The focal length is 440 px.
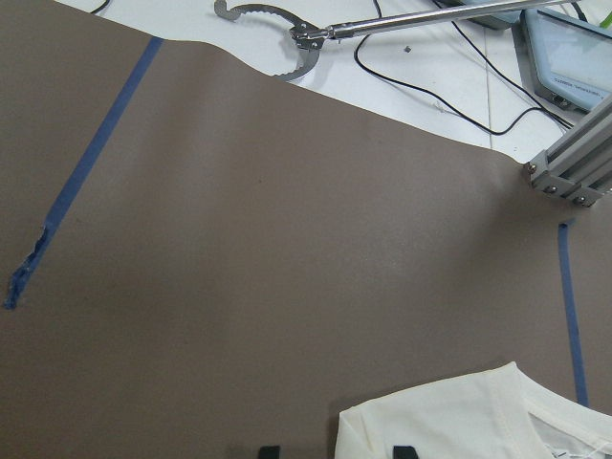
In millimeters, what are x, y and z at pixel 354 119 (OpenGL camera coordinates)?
(44, 104, -411)

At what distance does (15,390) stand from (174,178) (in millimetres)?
166

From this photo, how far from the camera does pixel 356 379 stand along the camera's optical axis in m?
0.295

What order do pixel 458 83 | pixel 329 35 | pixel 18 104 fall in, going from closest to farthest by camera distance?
pixel 18 104, pixel 329 35, pixel 458 83

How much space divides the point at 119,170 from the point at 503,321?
31.2cm

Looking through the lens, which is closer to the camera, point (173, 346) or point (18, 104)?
point (173, 346)

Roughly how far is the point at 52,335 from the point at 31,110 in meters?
0.171

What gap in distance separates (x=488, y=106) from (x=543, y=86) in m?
0.117

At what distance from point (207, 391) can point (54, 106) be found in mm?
237

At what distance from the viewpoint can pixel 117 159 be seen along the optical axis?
324 millimetres

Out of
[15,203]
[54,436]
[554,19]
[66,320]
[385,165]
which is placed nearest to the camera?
[54,436]

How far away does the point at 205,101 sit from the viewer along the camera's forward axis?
1.219 feet

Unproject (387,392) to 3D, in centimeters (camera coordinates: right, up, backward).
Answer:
(5.4, -10.7, -29.6)

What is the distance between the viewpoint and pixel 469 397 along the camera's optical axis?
0.308 metres

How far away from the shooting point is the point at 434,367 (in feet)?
1.029

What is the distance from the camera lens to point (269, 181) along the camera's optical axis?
35.2cm

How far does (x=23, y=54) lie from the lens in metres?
0.345

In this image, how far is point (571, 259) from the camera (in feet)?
1.310

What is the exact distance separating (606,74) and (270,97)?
672mm

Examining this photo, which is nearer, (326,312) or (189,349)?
(189,349)

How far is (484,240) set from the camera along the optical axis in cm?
38.3

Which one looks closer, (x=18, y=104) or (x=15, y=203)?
(x=15, y=203)

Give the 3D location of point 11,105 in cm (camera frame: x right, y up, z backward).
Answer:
(-21.4, 9.2, -32.1)
